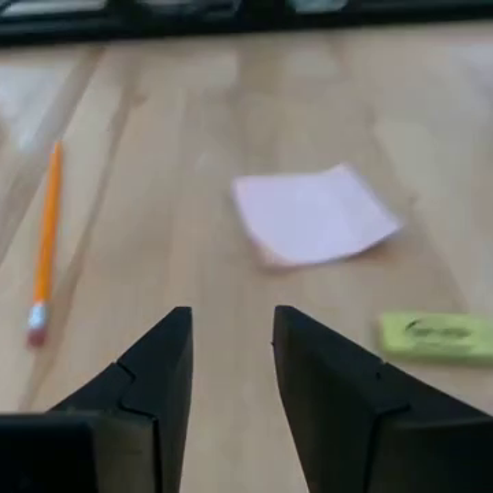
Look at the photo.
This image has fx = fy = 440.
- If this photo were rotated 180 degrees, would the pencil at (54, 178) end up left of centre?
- no
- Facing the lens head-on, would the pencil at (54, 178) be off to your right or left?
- right
